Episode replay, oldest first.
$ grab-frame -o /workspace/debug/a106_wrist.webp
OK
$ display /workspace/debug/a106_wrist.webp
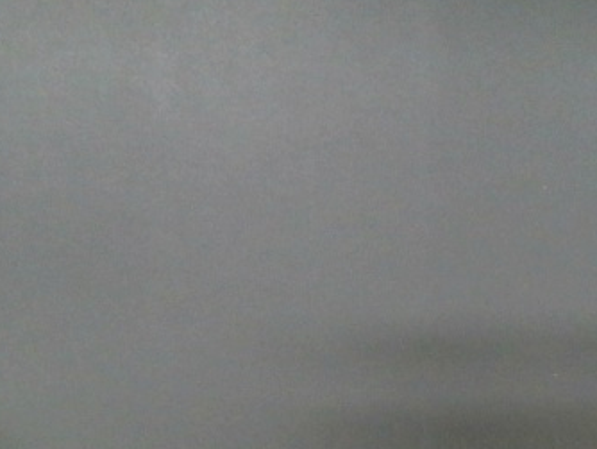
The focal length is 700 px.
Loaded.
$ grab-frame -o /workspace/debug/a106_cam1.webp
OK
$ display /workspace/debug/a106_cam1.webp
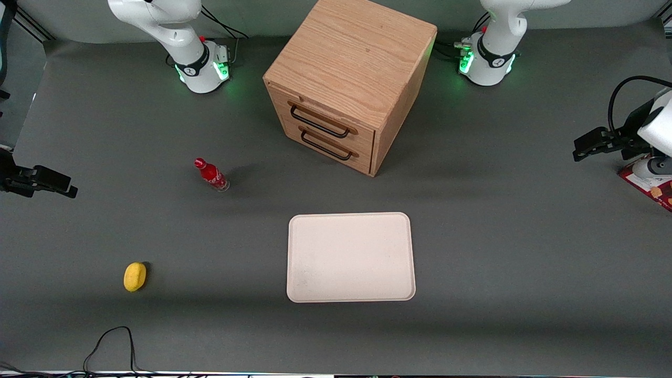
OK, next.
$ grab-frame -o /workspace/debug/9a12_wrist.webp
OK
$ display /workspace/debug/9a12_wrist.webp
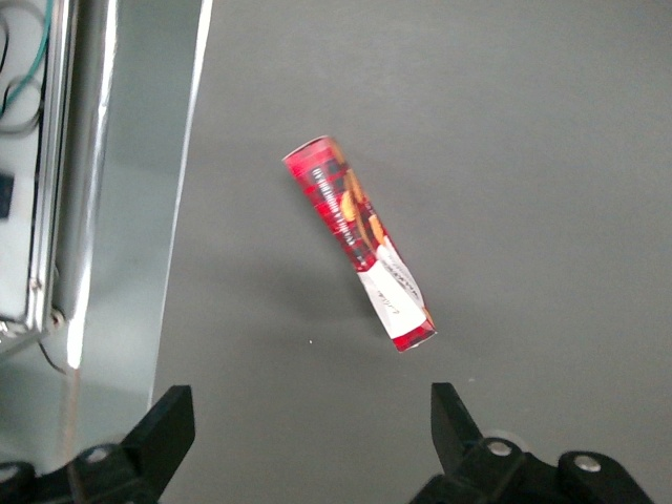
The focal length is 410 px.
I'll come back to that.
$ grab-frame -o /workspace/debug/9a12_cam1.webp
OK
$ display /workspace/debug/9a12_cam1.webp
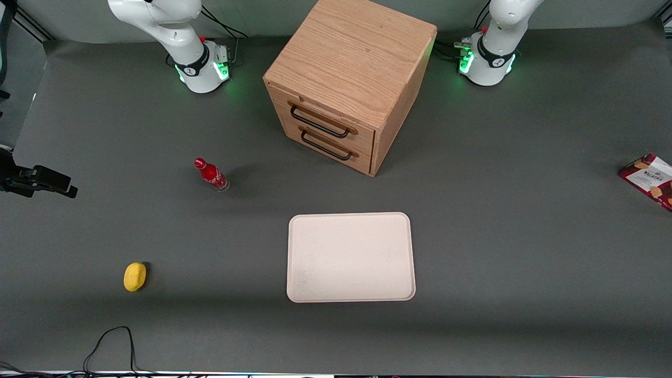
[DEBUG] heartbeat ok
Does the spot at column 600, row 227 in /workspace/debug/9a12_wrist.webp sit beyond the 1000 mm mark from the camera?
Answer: no
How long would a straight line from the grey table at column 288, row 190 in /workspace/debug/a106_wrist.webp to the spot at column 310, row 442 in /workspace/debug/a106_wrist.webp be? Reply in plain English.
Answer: My estimate is 217 mm.
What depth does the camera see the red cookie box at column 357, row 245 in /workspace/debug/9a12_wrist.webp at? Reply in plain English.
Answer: Maybe 361 mm.
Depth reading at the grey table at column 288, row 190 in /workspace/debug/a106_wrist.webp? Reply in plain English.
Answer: Around 566 mm.
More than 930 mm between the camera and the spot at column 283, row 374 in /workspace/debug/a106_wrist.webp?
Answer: no
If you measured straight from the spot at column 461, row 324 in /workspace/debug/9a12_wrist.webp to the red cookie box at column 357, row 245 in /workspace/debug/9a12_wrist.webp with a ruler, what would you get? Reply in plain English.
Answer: Best guess: 207 mm.
